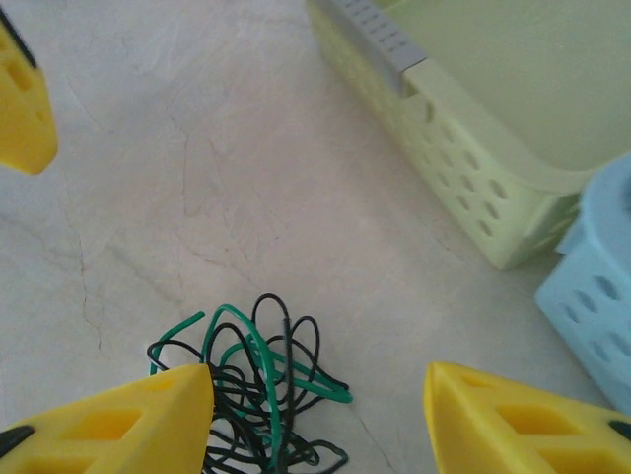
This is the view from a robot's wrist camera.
Question: If you covered the half of the photo that doesn't show the part of the blue basket @ (584, 298), which half would stay visible, left or right?
Answer: right

Question: Sweeping your eyes across from the right edge, would the blue basket @ (584, 298) be seen after or before the midpoint?
Answer: before

Question: Compared with the right side of the image, does the left side show less or more of the light green perforated plastic basket @ (514, 109)?
Answer: less

